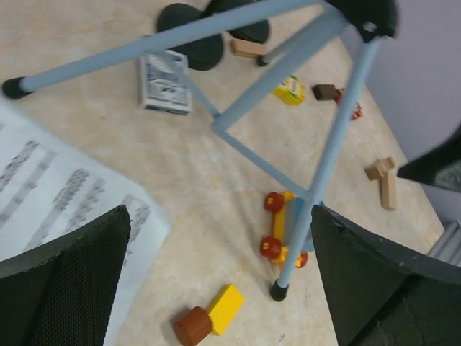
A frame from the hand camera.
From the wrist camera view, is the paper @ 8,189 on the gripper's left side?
Yes.
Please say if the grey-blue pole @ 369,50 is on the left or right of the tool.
Right.
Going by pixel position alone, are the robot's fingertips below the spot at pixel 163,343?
No.
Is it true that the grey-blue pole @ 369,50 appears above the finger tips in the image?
Yes.
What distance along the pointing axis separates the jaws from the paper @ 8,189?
8.6cm.
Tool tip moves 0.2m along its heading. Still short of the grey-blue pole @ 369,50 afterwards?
No.
